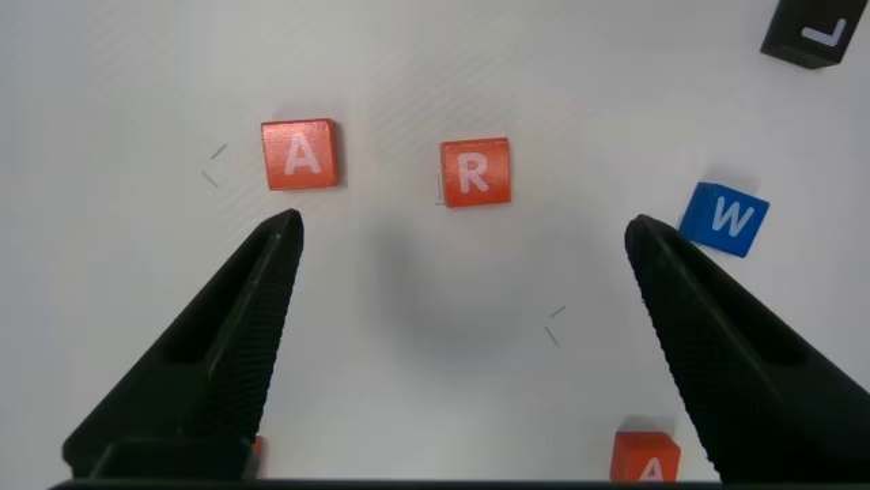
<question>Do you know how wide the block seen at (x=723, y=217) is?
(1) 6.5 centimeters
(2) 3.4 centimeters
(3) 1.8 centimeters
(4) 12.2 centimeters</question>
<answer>(2)</answer>
